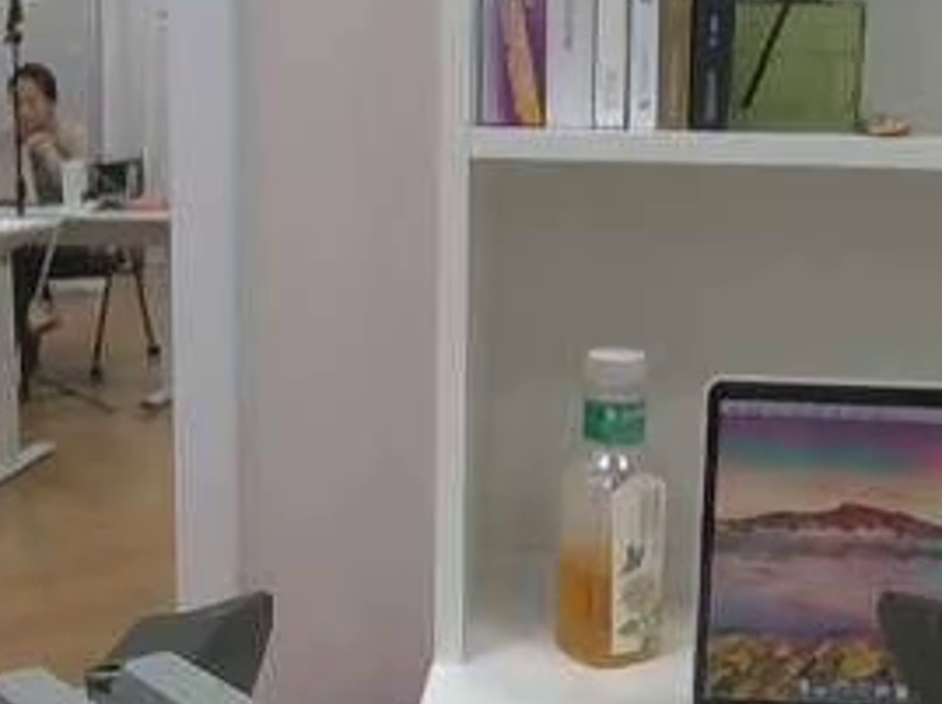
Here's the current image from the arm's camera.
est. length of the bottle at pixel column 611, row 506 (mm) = 204
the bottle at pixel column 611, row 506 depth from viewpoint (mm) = 867
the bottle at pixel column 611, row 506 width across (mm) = 65
